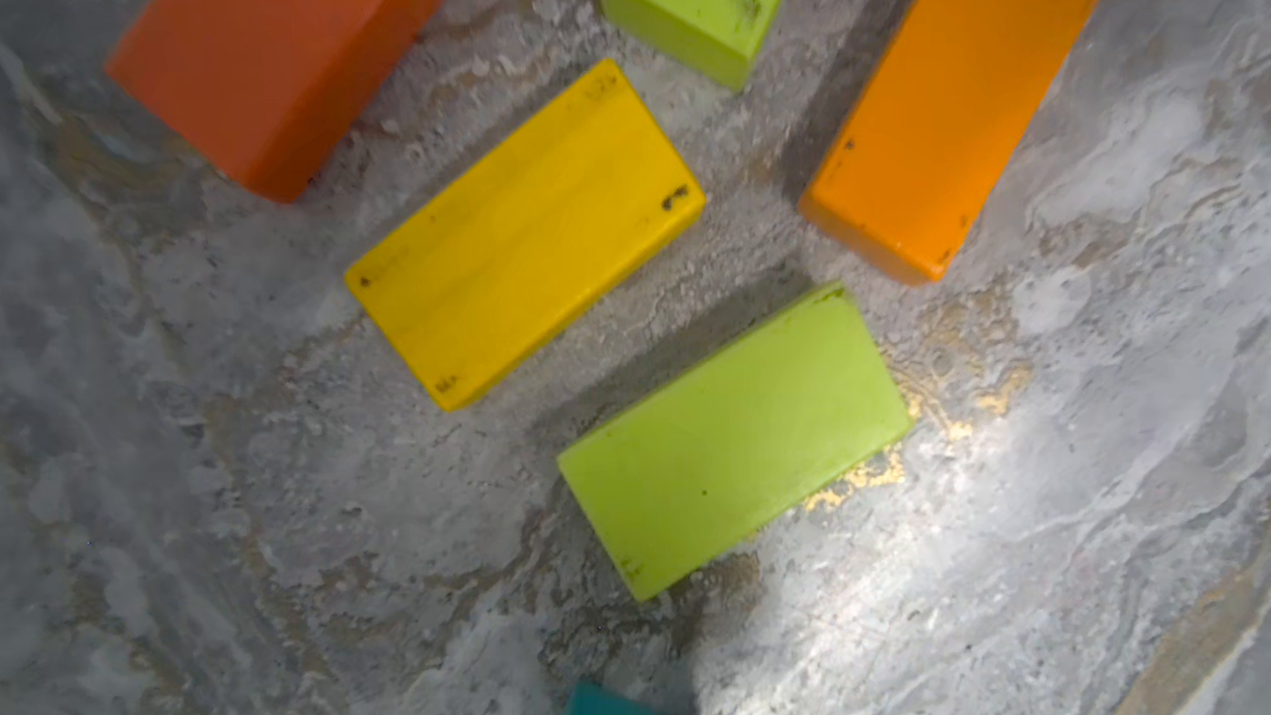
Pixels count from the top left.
(1) For my lab report, what is the width of the green block located at column 715, row 453?
A. 2.9 cm
B. 6.3 cm
C. 13.4 cm
Solution: A.
(2) Length of the green block located at column 715, row 453 (longest side)?
A. 4.2 cm
B. 8.3 cm
C. 5.9 cm
D. 3.0 cm
Solution: C.
(3) What's your best estimate of how long the yellow block located at column 582, row 195 is?
A. 5.8 cm
B. 2.7 cm
Solution: A.
(4) Quick one: depth of the green block located at column 715, row 453?
A. 20.3 cm
B. 11.1 cm
Solution: B.
(5) How far back from the lens is the orange block located at column 1001, row 8?
A. 5.6 cm
B. 10.7 cm
Solution: B.
